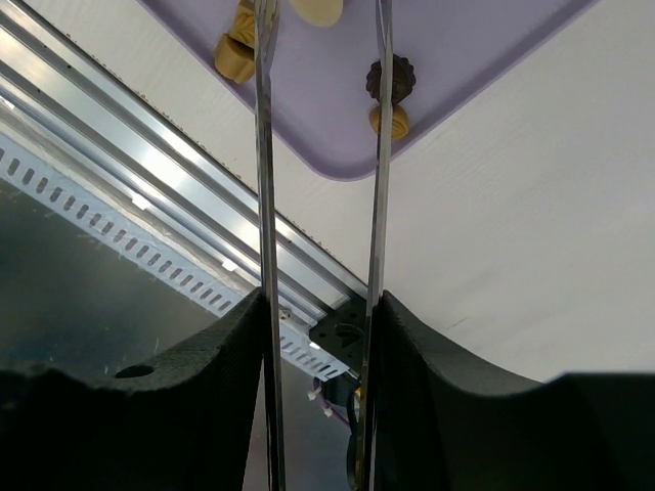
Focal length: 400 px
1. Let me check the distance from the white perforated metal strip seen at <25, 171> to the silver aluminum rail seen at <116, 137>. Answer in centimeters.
8.3cm
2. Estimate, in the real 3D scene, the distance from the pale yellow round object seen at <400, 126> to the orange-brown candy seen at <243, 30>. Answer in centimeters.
Estimated: 10.8cm.
